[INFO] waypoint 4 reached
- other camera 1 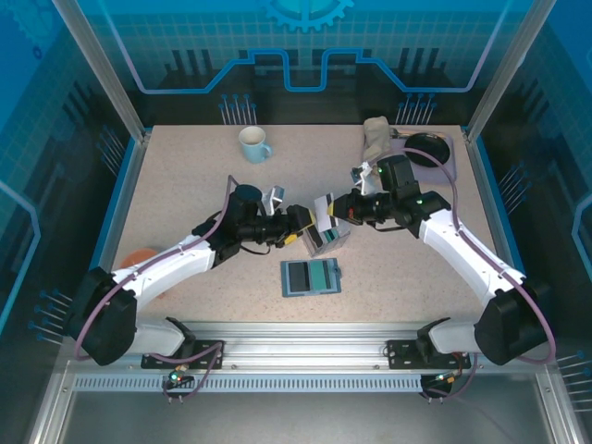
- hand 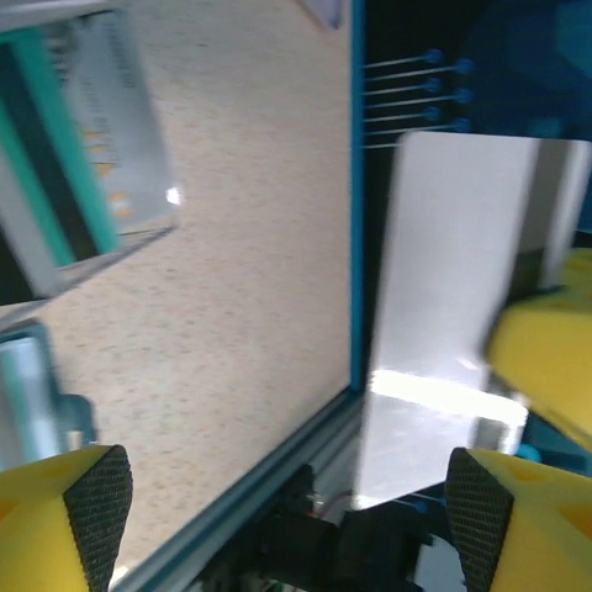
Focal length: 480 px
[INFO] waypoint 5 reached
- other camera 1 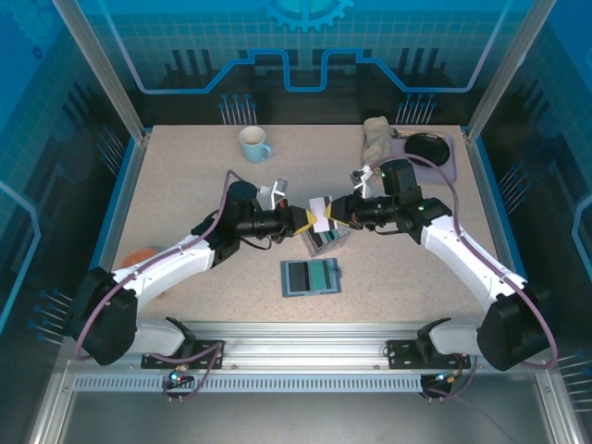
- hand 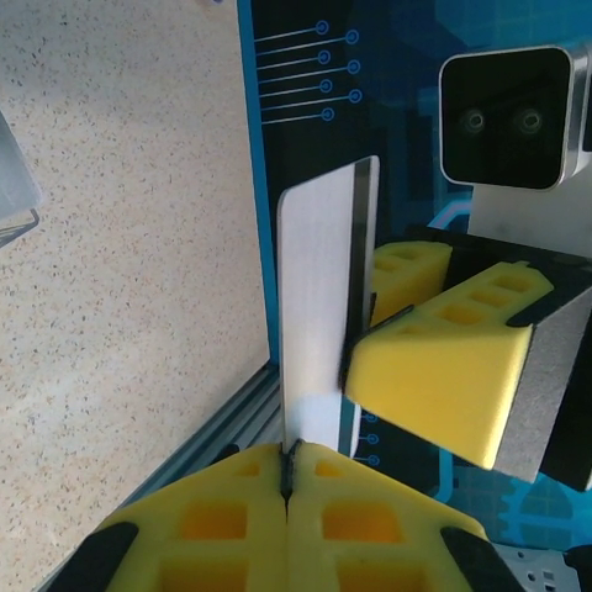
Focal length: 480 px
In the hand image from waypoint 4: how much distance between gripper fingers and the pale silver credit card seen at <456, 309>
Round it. 2 inches.
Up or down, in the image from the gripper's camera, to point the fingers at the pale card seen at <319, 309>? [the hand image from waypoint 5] Up.
